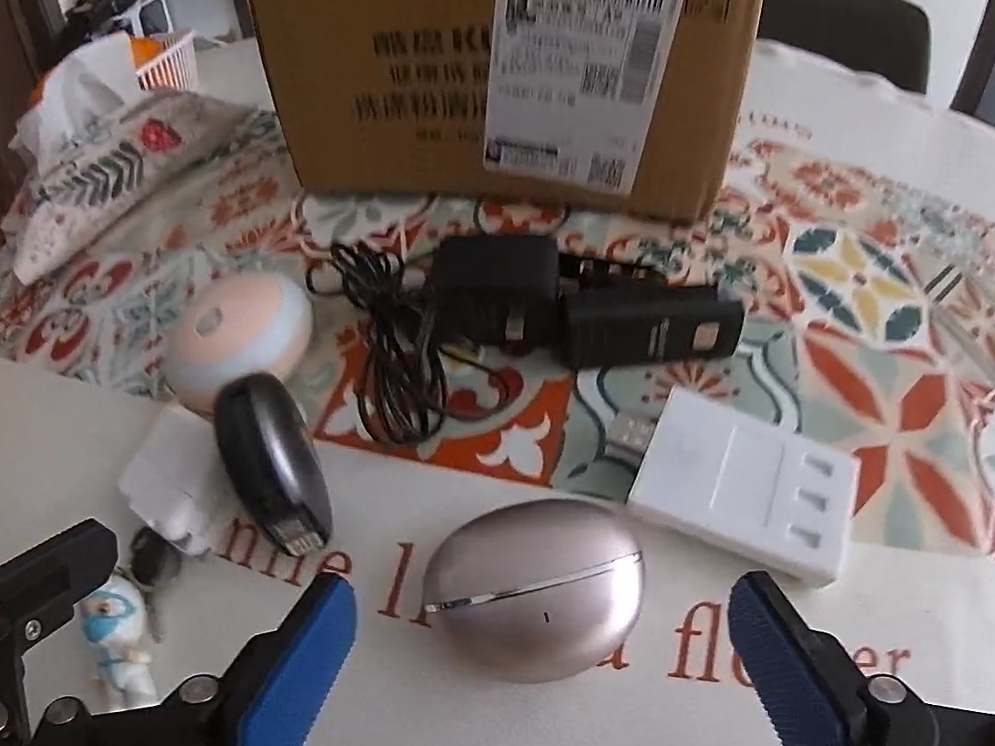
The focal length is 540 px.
* **depth at the silver egg-shaped case:** 14 cm.
* **breadth of the silver egg-shaped case:** 6 cm.
* **larger camera distance the white USB charger block or the patterned mat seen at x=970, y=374:** The patterned mat.
